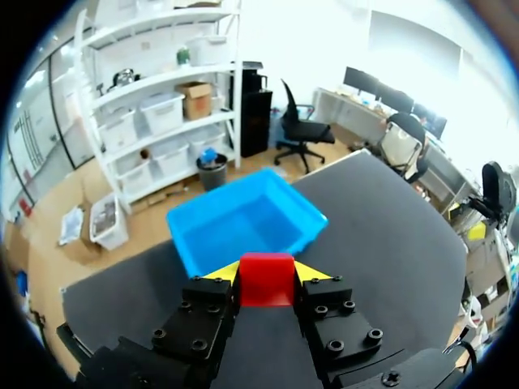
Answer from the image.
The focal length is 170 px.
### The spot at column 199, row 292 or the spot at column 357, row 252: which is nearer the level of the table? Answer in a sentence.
The one that's lower is the spot at column 357, row 252.

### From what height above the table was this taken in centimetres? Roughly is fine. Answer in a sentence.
The camera is 29 centimetres above the table.

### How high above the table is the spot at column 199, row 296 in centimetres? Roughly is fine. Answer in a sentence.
Measured up from the table, the spot at column 199, row 296 is at 20 centimetres.

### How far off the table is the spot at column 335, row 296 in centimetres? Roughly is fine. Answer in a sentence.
Measured up from the table, the spot at column 335, row 296 is at 21 centimetres.

